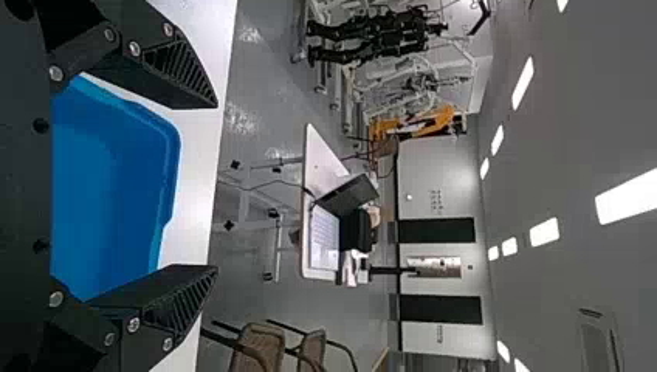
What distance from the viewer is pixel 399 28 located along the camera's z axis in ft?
9.91

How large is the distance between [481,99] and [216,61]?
8.36 m

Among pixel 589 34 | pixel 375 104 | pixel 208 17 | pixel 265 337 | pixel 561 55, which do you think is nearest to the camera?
pixel 208 17

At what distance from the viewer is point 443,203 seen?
31.461ft

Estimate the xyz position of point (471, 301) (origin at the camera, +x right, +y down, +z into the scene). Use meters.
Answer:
(3.734, 3.171, 9.061)

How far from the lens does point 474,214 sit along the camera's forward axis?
932.6 centimetres

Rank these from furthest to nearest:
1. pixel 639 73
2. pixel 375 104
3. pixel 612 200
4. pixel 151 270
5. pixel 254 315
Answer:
pixel 375 104 → pixel 612 200 → pixel 639 73 → pixel 254 315 → pixel 151 270

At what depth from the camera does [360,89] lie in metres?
5.05

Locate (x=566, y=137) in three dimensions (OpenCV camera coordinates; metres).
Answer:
(2.735, -0.557, 3.925)

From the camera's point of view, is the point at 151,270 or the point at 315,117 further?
the point at 315,117

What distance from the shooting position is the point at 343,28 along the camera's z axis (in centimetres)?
311.5

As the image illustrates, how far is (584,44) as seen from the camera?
3390mm

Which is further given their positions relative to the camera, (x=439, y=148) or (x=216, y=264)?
(x=439, y=148)

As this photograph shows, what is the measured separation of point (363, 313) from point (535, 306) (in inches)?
106.98

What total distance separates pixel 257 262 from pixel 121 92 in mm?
1949

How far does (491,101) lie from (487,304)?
5281 millimetres

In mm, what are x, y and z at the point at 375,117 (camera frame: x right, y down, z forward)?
(817, -1316, 6567)

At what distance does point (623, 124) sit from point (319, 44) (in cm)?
291.0

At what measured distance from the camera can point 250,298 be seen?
2136mm

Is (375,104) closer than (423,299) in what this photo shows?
Yes

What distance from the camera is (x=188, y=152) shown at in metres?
0.55

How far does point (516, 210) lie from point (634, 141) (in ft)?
12.40

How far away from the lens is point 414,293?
31.262 ft
